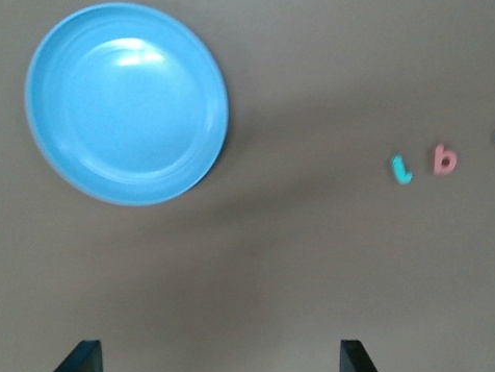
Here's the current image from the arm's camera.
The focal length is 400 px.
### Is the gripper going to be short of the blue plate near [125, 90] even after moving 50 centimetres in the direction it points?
nope

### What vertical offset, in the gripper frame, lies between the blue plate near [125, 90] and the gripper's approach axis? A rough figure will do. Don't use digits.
up fifteen centimetres

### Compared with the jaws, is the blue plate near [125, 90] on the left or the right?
left

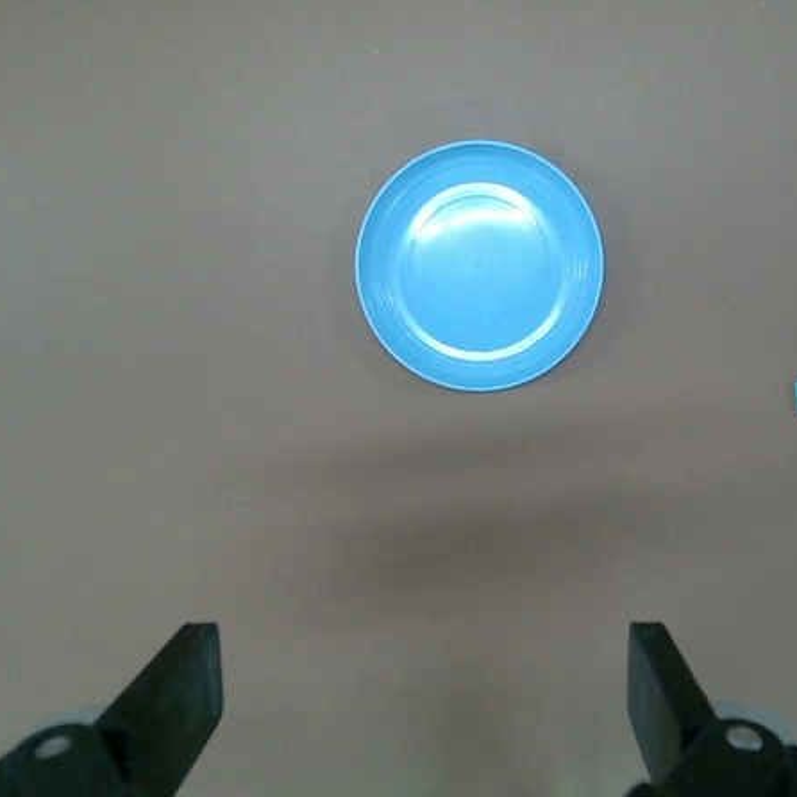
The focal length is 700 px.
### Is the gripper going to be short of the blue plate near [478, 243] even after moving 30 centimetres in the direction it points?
yep

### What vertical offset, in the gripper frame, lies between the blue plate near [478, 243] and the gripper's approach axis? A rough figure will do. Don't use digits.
up thirteen centimetres

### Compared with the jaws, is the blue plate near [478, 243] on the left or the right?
right

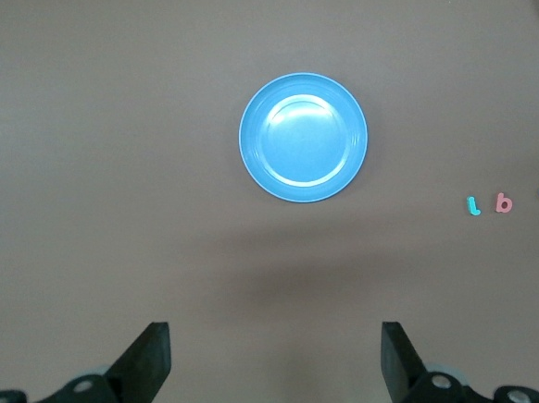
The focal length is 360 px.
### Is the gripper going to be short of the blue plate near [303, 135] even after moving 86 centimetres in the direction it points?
nope

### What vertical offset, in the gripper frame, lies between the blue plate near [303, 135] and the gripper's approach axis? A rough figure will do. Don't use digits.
up twelve centimetres

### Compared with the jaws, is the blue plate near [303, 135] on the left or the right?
right

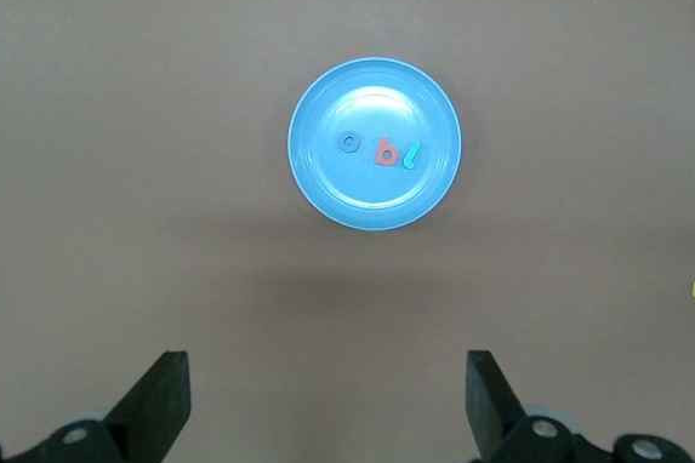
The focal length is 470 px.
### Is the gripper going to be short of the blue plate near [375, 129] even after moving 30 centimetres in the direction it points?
yep

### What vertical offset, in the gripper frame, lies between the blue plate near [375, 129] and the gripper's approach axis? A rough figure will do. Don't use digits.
up nine centimetres

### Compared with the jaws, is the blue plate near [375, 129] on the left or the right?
right

